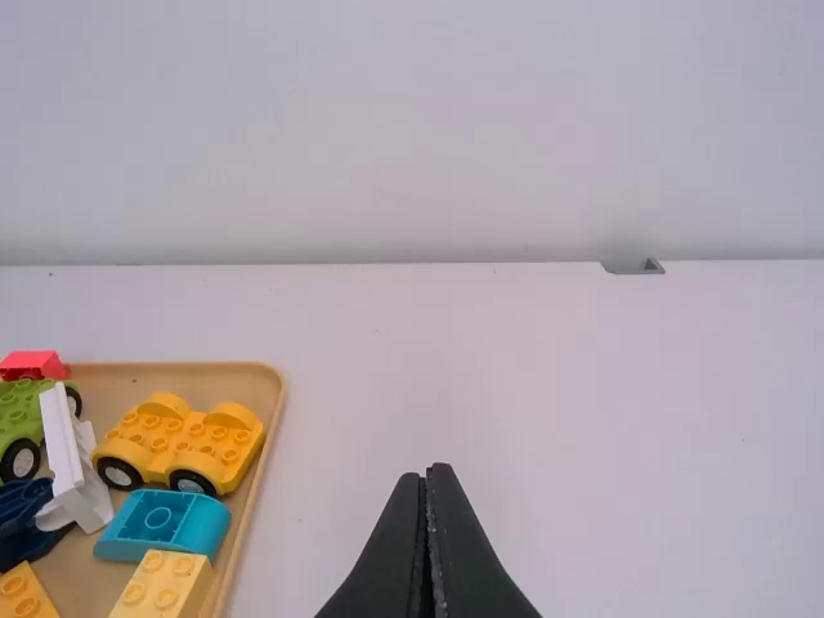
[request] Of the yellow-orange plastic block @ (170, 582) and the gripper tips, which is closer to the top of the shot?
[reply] the gripper tips
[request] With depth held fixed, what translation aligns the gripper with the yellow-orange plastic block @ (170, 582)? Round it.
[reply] left 12 cm, then down 15 cm
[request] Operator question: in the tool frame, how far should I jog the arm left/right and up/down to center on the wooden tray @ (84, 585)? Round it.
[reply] left 18 cm, then down 17 cm
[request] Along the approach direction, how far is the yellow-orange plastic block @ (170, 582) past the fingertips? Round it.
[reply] around 9 cm
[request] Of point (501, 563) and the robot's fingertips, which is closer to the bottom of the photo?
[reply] point (501, 563)
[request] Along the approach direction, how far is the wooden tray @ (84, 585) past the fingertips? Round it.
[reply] around 10 cm
